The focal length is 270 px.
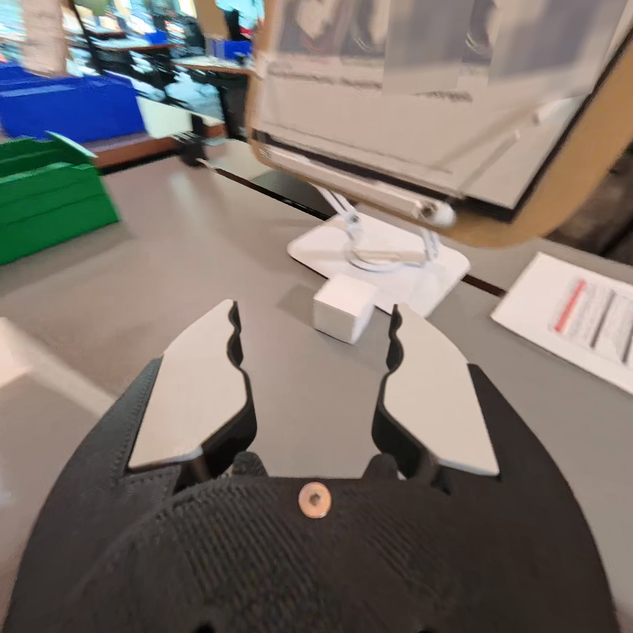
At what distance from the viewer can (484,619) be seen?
0.125ft

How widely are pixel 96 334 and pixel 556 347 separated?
0.50 meters

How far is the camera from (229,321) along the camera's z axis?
4.24 inches

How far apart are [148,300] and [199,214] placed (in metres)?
0.22

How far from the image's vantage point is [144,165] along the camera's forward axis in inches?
25.59

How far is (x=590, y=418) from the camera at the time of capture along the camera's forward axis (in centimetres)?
23.0

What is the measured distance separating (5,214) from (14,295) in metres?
0.12

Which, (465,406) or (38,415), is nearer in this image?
(465,406)

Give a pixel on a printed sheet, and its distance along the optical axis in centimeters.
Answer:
(575, 318), 30.3 centimeters

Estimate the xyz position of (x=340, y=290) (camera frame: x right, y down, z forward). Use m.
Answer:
(0.024, -0.027, 0.273)

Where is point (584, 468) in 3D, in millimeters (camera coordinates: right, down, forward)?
(207, 118, 206)

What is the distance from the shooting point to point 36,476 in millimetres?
210

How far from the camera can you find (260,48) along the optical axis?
0.916ft

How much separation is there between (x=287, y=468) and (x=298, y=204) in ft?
1.47

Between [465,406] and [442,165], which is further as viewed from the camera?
[442,165]

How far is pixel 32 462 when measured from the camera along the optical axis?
0.22 m

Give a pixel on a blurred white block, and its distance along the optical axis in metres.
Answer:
(14, 349), 0.114 metres

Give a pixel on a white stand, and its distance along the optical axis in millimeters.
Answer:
(394, 120), 205 millimeters

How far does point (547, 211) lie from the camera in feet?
0.54

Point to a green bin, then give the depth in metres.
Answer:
(47, 198), 0.389 metres

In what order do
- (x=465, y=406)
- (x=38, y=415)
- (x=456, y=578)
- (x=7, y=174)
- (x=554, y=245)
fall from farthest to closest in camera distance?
(x=7, y=174) > (x=554, y=245) > (x=38, y=415) > (x=465, y=406) > (x=456, y=578)
